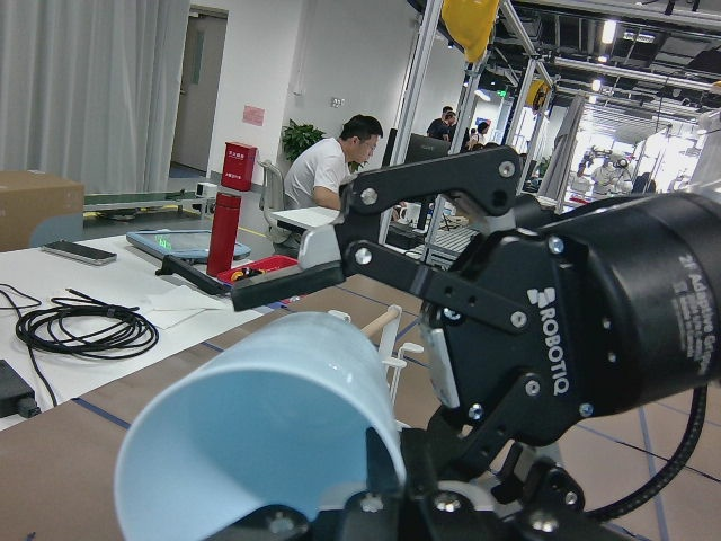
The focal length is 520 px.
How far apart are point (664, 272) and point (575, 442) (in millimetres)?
741

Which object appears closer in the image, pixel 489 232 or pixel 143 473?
pixel 143 473

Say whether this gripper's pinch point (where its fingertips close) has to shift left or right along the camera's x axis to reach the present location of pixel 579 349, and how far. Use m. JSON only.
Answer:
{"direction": "right", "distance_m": 0.065}

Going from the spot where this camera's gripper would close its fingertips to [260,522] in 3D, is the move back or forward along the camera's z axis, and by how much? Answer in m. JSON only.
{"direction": "back", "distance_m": 0.056}

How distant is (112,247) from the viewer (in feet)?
4.591

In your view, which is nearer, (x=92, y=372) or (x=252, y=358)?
(x=252, y=358)

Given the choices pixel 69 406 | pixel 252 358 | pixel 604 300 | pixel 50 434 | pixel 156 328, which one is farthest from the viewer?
pixel 156 328

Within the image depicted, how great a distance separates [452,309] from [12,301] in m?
1.084

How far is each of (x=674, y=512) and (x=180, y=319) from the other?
91.6 centimetres

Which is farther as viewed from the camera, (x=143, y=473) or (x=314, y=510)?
(x=314, y=510)

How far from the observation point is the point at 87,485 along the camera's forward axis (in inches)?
20.63

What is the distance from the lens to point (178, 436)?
168 mm

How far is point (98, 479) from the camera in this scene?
1.757 feet

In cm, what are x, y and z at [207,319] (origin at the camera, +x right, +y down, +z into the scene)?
(-33.7, 10.7, 111.4)

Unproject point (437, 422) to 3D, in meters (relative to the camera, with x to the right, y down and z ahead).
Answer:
(0.028, 0.059, 0.203)

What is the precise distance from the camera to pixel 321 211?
98.08 inches

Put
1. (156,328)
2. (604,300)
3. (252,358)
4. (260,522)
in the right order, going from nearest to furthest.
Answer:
1. (260,522)
2. (252,358)
3. (604,300)
4. (156,328)

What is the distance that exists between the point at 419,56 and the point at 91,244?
3.190 ft

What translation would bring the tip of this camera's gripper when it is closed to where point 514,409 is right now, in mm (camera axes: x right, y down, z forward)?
(39, -10, 19)

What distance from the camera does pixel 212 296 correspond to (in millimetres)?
1236

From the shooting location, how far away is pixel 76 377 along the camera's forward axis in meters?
0.815

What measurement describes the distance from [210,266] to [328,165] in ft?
4.648

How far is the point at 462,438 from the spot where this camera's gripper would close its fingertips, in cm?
3.2

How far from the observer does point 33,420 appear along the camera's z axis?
0.594 m

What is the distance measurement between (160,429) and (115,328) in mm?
923

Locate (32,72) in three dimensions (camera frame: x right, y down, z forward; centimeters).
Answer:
(-211.0, -124.8, 328.0)

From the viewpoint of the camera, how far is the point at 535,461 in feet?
0.643
